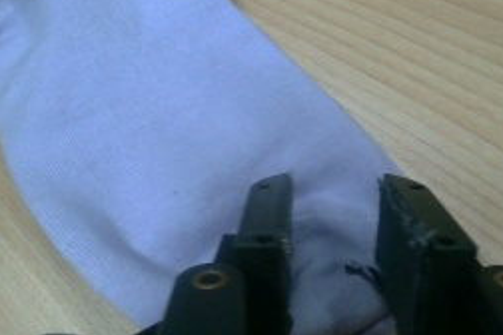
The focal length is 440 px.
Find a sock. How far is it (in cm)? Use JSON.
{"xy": [148, 104], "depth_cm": 11.6}
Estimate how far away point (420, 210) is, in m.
0.079
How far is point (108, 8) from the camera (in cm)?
13.2
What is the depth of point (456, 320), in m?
0.071
